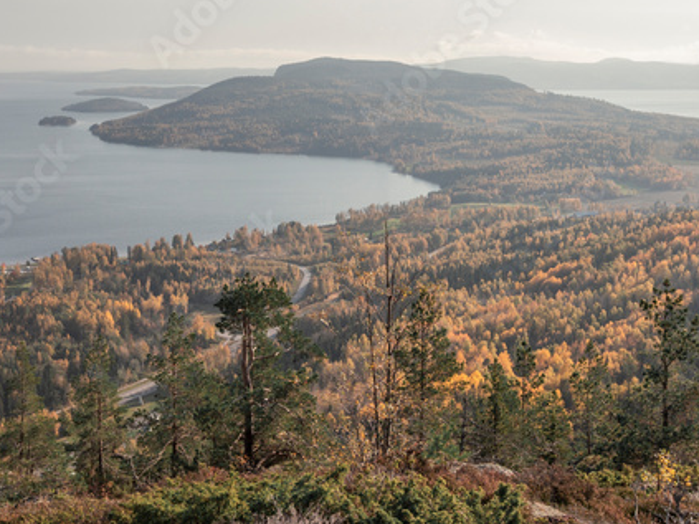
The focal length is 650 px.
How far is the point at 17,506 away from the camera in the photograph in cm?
1190

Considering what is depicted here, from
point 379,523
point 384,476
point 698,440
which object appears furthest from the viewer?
point 698,440

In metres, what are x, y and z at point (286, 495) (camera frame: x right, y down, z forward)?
(-0.89, 3.23, 9.37)

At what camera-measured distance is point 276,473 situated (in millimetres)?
14280

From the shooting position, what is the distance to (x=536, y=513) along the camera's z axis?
1237 centimetres

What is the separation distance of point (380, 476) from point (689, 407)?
1768 centimetres

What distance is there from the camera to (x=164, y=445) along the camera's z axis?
68.7 ft

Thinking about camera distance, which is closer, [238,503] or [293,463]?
[238,503]

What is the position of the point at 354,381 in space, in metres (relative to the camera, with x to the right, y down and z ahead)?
(0.12, 3.41, 19.28)

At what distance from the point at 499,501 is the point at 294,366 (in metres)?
12.9

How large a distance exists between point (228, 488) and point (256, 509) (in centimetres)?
62

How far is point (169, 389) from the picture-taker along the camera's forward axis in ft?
71.3

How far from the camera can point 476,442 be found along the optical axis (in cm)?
3336

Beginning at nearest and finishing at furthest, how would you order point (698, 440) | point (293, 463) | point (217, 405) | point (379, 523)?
point (379, 523), point (293, 463), point (217, 405), point (698, 440)

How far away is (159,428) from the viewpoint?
21292 millimetres

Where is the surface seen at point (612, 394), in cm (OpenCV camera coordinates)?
(1361, 679, 3477)

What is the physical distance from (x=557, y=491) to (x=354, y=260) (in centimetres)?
738

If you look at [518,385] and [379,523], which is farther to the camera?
[518,385]

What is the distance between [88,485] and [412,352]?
1377 centimetres

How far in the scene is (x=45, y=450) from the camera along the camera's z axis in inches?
1370

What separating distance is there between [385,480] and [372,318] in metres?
7.85

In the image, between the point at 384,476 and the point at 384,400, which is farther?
the point at 384,400

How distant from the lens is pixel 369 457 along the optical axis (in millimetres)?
17487
